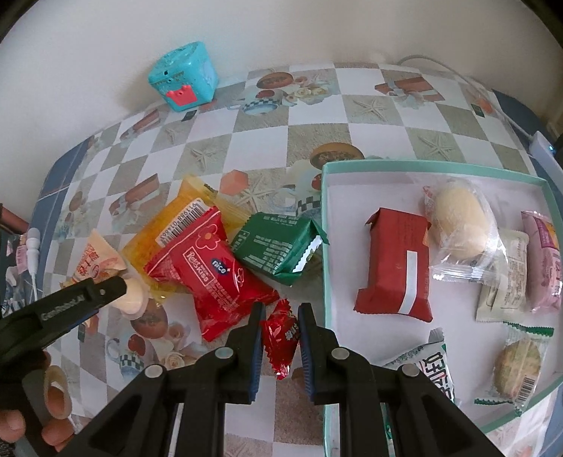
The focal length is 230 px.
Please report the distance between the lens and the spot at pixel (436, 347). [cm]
Somewhere near 11 cm.
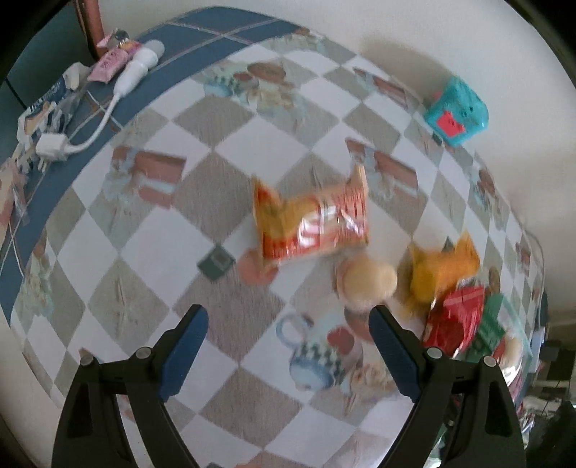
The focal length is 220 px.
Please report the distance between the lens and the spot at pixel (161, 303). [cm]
Somewhere near 15 cm.
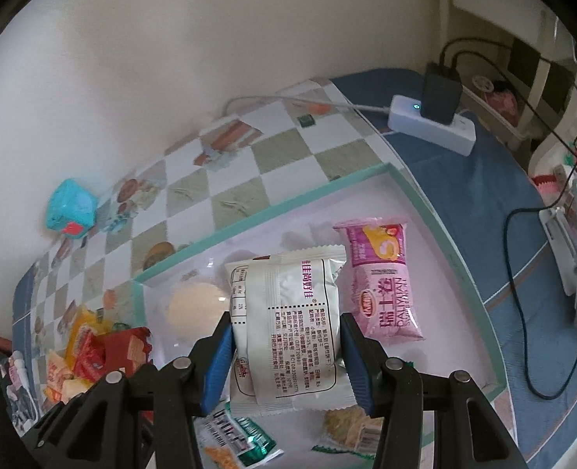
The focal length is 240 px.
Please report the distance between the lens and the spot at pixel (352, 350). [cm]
Somewhere near 9 cm.
